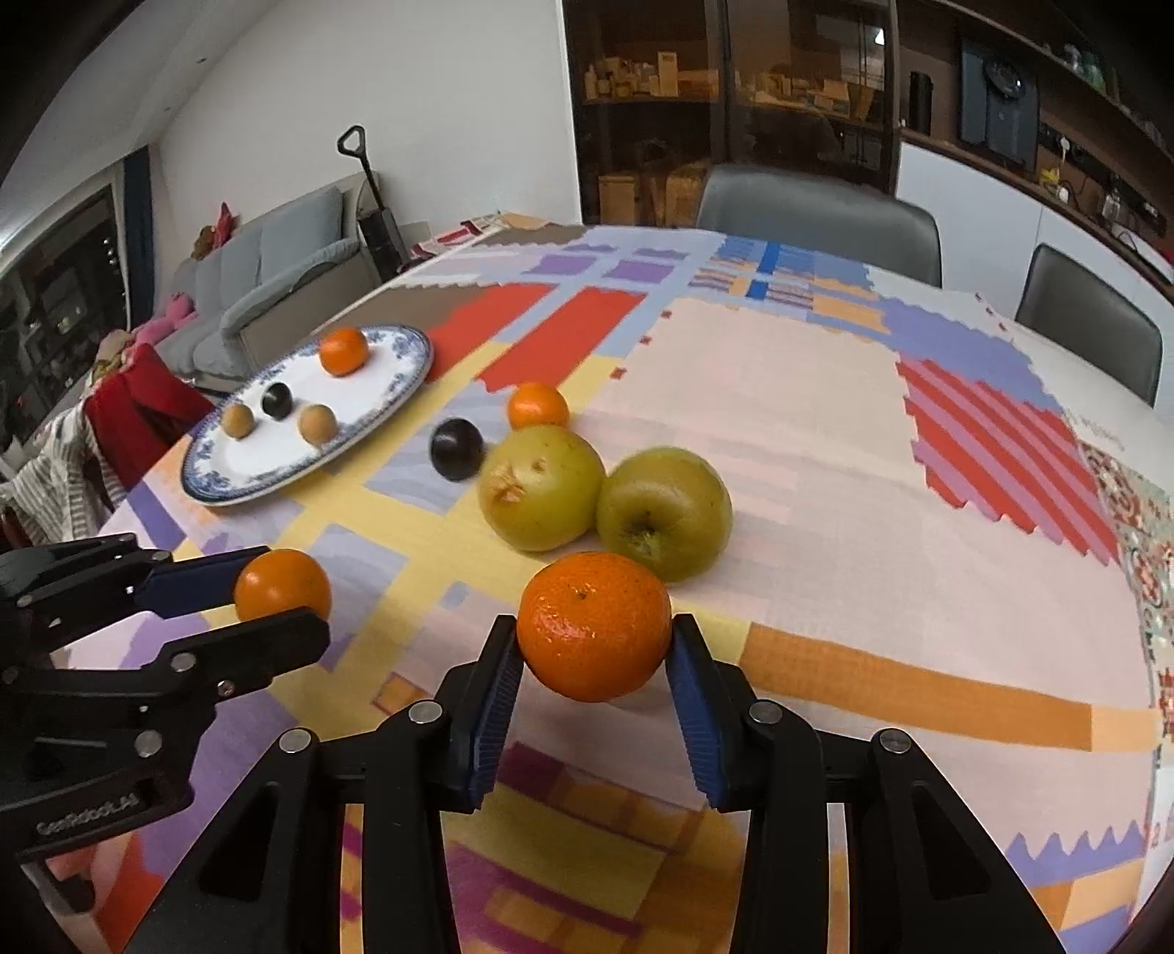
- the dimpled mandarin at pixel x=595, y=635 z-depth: 9.8 centimeters
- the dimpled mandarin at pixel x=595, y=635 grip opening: 3.7 centimeters
